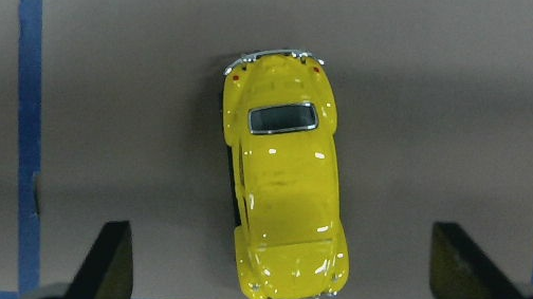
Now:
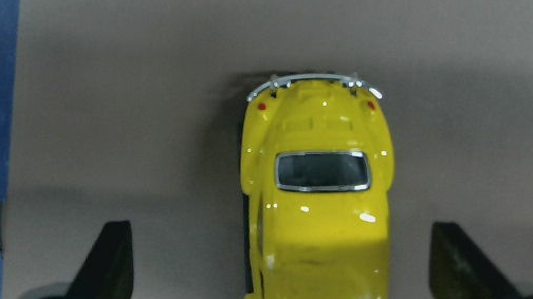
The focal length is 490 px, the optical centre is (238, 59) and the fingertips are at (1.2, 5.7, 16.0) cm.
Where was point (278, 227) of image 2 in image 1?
[254, 161]
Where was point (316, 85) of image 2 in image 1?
[275, 58]
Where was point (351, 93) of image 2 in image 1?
[301, 62]
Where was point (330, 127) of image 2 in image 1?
[287, 87]
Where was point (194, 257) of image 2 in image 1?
[192, 203]
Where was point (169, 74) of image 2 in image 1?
[163, 60]
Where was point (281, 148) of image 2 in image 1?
[252, 105]
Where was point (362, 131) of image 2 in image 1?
[310, 88]
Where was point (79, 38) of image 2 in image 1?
[91, 39]
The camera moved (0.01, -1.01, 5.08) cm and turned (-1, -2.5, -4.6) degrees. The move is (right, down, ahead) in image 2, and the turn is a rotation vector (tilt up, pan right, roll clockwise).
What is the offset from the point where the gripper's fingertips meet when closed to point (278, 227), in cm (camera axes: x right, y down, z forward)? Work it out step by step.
Same point in image 1: (254, 161)
Lens distortion: small
Without the rotation = (254, 161) rotated by (1, 2.5, 4.6) degrees = (267, 154)
Shift in y = 154 - 227 = -73 px
Pixels from centre = 154 - 59 = 95 px
Depth = (focal length * move down - pixels from centre * move ahead) / shift = (490 * (-1.01) - 95 * 5.08) / (-73) = (-494.9 - 482.6) / (-73) = -977.5 / (-73) = 13.4 cm
Right of the camera = (x - centre x) * depth / focal length = (278 - 238) * 13.4 / 490 = 1.1 cm
Down from the camera = (y - centre y) * depth / focal length = (227 - 59) * 13.4 / 490 = 4.6 cm
From the fingertips = (right, down, depth) - fingertips = (1.1, 4.6, 13.4) - (1.2, 5.7, 16.0) = (-0.1, -1.1, -2.6) cm
Between the fingers? maybe
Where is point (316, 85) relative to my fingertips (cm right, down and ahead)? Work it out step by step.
Same point in image 1: (275, 58)
Lens distortion: small
Without the rotation = (275, 58) rotated by (1, 2.5, 4.6) degrees = (297, 53)
Shift in y = 53 - 85 = -32 px
Pixels from centre = 53 - 59 = -6 px
Depth = (focal length * move down - pixels from centre * move ahead) / shift = (490 * (-1.01) - (-6) * 5.08) / (-32) = (-494.9 - (-30.48)) / (-32) = -464.42 / (-32) = 14.5 cm
Right of the camera = (x - centre x) * depth / focal length = (316 - 238) * 14.5 / 490 = 2.3 cm
Down from the camera = (y - centre y) * depth / focal length = (85 - 59) * 14.5 / 490 = 0.8 cm
From the fingertips = (right, down, depth) - fingertips = (2.3, 0.8, 14.5) - (1.2, 5.7, 16.0) = (1.1, -4.9, -1.5) cm
Between the fingers? no
